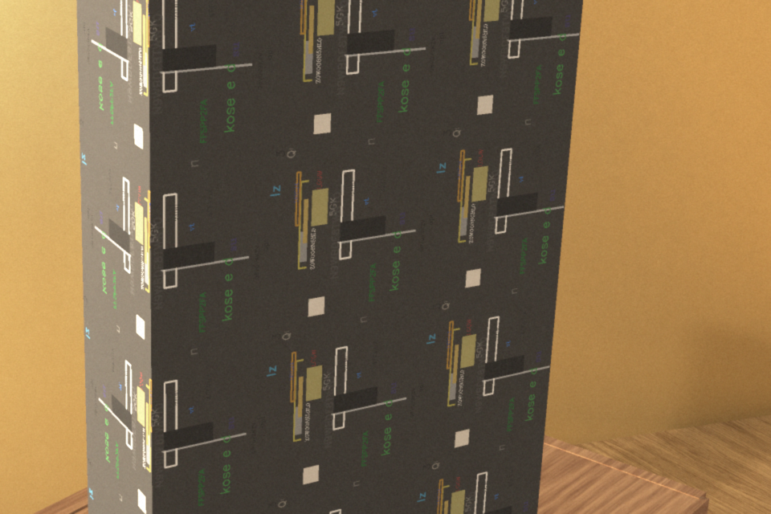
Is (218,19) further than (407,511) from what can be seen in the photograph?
No

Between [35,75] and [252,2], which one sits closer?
[252,2]

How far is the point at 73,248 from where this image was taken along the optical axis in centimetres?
344.0

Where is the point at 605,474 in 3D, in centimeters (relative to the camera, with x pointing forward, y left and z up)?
(77.6, -10.8, -10.7)

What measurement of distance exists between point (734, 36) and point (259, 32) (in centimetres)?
353.8

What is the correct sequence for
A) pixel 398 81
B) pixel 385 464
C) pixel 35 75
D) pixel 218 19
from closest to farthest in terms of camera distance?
1. pixel 218 19
2. pixel 398 81
3. pixel 385 464
4. pixel 35 75

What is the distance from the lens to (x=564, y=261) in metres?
3.937

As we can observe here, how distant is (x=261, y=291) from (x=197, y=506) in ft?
0.267

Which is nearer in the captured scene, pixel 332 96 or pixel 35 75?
pixel 332 96

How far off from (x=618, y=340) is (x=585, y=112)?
64.0cm

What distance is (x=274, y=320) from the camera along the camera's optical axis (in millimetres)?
549

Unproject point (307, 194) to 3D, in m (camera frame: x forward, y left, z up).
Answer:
(0.539, 0.027, 0.021)

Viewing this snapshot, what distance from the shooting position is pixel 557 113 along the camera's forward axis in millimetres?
585

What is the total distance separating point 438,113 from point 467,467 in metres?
0.148

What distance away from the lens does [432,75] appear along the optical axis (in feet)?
1.806

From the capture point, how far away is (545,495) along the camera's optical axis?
754mm

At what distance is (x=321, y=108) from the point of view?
531 millimetres

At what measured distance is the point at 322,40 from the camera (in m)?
0.523

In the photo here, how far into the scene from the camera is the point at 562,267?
394.1 cm

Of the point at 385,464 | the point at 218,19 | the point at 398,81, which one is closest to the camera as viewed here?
the point at 218,19

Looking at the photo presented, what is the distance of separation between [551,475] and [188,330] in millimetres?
293

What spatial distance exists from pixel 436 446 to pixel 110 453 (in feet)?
0.406

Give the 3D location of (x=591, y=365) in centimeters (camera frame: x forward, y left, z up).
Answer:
(408.0, -53.1, -28.1)
